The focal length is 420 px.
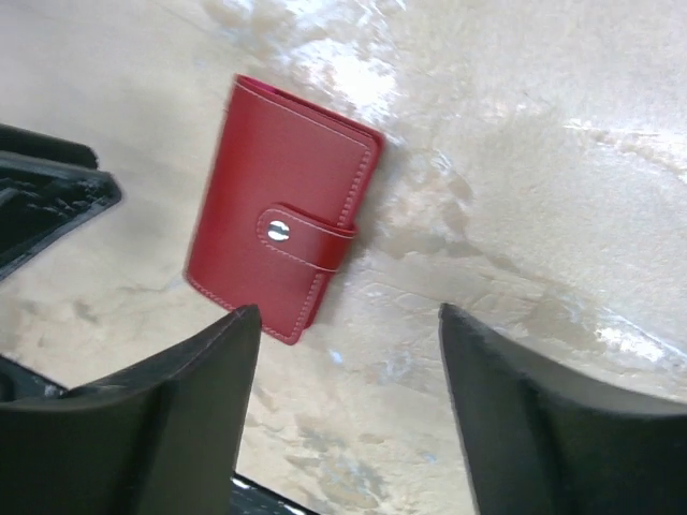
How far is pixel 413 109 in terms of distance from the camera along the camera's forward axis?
17.5 cm

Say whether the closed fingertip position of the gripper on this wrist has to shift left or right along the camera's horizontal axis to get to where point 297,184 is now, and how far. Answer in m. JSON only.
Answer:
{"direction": "left", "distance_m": 0.021}

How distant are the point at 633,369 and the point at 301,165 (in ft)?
0.523

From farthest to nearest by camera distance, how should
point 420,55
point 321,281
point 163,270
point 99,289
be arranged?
point 99,289
point 163,270
point 321,281
point 420,55

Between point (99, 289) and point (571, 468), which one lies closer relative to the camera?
point (571, 468)

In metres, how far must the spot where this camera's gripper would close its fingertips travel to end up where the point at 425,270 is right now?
0.056

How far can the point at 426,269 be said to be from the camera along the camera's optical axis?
19.0 centimetres

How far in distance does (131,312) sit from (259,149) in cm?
15.5

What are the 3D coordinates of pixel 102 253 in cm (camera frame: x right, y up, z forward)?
(-15.6, 0.6, 26.2)

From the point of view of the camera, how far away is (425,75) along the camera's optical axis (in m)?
0.170

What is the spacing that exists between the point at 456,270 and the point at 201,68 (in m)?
0.157

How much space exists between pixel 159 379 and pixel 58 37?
24.6cm

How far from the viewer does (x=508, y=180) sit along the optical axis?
16.8 centimetres

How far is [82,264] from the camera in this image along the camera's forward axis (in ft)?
0.893

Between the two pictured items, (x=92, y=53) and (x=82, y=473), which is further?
(x=92, y=53)

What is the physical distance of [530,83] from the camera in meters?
0.157

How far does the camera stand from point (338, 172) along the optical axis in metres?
0.172

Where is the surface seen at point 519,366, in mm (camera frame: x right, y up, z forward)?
(36, -22, 89)

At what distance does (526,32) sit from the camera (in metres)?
0.154

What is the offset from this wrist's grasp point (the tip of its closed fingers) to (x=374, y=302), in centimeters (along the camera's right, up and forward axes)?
(1.2, 0.0, 5.4)

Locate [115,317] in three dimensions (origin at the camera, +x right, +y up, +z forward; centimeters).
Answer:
(-15.4, -3.5, 27.3)

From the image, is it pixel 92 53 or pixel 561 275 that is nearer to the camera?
pixel 561 275

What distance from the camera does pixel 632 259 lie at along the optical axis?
159 millimetres

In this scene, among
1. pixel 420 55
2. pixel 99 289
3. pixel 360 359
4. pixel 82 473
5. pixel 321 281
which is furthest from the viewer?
pixel 99 289

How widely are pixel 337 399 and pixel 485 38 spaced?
18.2 cm

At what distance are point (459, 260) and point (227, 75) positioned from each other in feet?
0.459

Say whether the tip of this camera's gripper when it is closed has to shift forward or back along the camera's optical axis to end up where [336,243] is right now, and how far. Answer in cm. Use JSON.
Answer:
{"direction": "forward", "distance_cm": 3.2}
